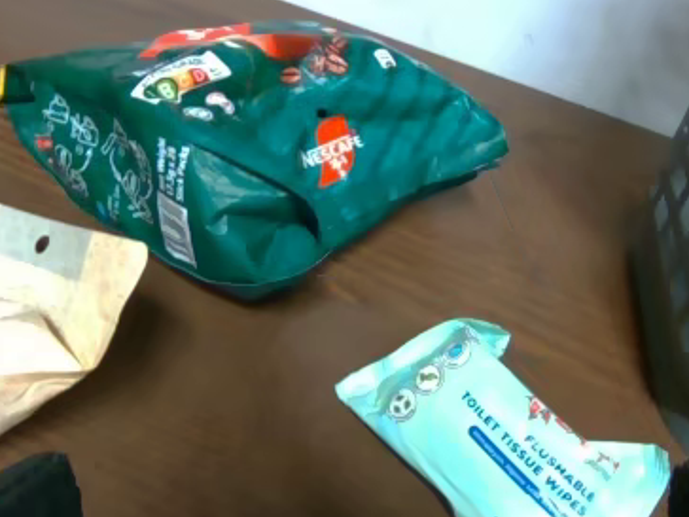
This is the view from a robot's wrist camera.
Quick one: depth of the surface at (6, 171)? Tell me briefly.
Answer: Depth: 13.3 inches.
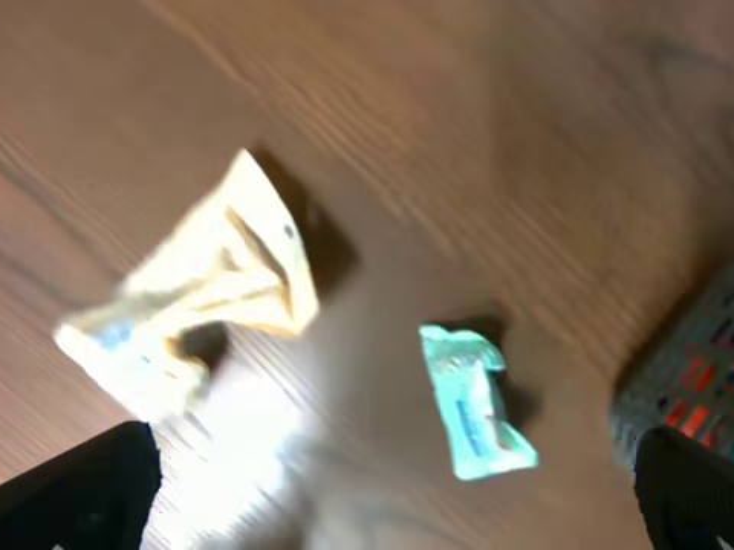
Quick one: depth of the surface at (332, 42)? Tell me briefly.
Answer: Depth: 16.8 inches.
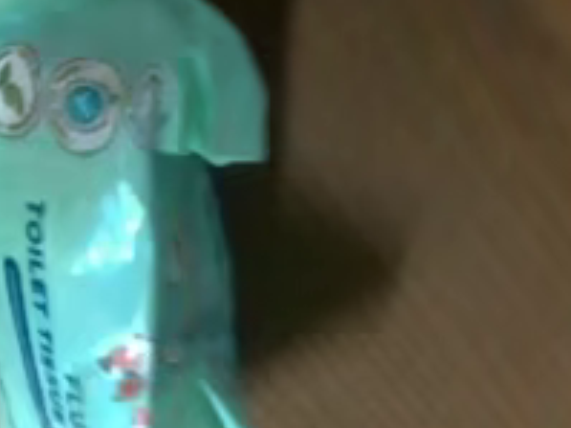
Quick one: depth of the surface at (457, 70)? Tell me briefly.
Answer: Depth: 7.5 inches.
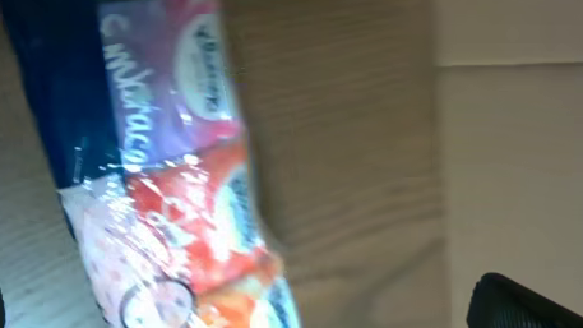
Quick one: depth of the surface at (419, 286)? Tell me briefly.
Answer: Depth: 12.0 inches.
